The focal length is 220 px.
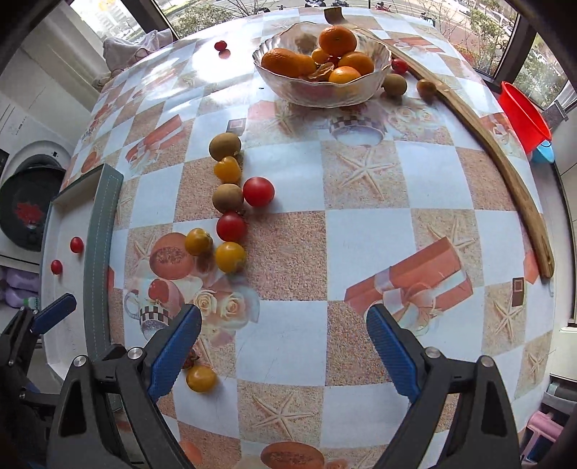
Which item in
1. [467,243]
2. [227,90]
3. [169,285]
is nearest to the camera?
[467,243]

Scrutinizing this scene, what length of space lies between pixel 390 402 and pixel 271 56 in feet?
0.94

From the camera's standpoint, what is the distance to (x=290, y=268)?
0.508 ft

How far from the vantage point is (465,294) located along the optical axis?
0.405ft

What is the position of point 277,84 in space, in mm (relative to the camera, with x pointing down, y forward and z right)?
(-133, 146, -4)

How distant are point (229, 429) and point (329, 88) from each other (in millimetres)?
285

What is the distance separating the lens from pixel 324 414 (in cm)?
12.7

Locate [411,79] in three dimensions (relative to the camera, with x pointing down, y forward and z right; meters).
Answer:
(-0.192, 0.168, 0.148)

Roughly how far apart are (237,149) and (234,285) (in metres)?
0.11

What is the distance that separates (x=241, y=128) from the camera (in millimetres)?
190

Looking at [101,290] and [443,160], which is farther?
[101,290]

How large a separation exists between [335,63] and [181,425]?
38.8cm

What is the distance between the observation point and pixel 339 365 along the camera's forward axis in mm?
134

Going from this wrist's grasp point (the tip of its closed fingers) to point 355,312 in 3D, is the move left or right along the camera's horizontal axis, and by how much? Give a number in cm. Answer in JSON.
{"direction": "right", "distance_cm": 4.8}

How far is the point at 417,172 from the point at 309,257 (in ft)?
0.37

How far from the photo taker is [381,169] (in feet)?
0.51

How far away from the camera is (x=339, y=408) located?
0.13 m

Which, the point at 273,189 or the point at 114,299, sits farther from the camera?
the point at 114,299

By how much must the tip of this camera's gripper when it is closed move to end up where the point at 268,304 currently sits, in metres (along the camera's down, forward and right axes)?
(0.004, 0.023, -0.011)

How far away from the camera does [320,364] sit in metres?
0.14

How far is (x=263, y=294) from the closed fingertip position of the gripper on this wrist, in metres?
0.03

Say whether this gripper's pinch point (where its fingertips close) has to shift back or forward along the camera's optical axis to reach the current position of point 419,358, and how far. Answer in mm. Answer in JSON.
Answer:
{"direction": "back", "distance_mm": 66}

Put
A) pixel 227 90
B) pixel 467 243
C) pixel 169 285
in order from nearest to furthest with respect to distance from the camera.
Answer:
pixel 467 243
pixel 169 285
pixel 227 90

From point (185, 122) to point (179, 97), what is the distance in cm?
6.7

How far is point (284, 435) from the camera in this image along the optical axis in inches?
5.04

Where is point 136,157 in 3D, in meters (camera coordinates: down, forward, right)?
(-0.112, 0.218, -0.185)
